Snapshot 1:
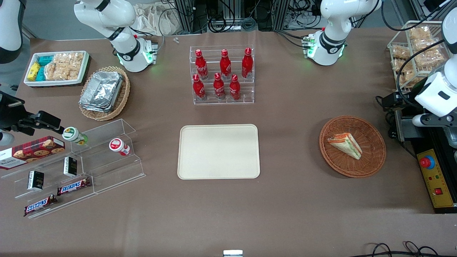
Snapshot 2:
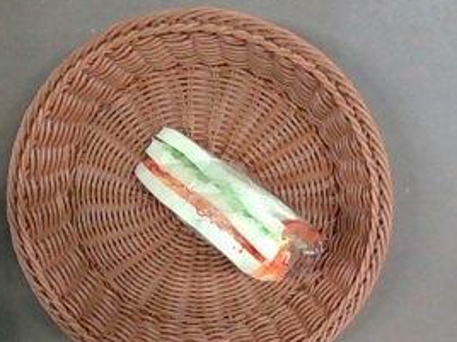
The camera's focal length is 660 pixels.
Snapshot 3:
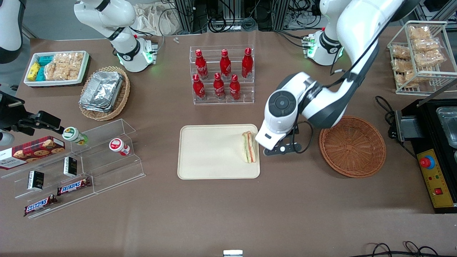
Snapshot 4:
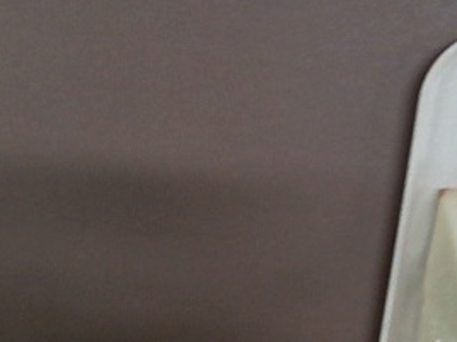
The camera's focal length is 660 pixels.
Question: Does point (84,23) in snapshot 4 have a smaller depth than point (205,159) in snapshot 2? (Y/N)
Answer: Y

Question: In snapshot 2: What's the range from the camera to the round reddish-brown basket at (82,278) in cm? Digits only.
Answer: 54.5

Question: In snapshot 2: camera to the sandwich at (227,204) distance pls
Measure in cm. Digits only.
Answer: 45.5

